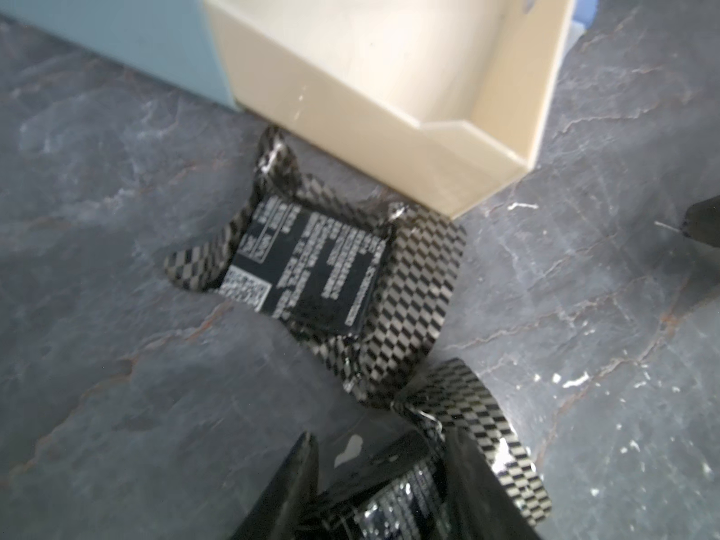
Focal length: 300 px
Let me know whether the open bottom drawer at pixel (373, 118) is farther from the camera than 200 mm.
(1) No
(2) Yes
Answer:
(1)
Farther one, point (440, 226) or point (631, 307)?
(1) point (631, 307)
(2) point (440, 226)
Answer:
(1)
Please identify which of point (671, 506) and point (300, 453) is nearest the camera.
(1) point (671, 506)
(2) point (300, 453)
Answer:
(2)
